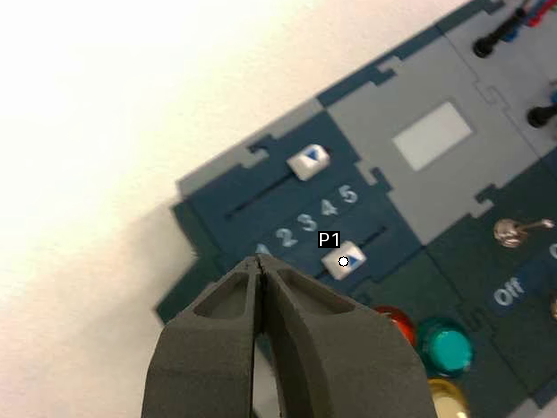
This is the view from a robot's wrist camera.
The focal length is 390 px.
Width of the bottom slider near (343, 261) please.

2.0 cm

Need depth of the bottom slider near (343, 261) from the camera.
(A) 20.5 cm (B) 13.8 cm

A

